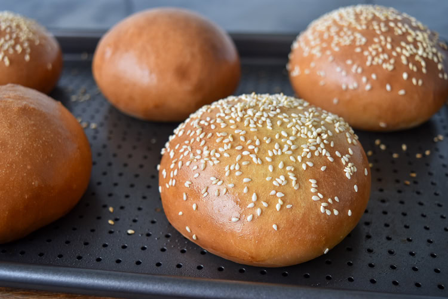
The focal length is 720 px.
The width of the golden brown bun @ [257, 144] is 9.8 centimeters.
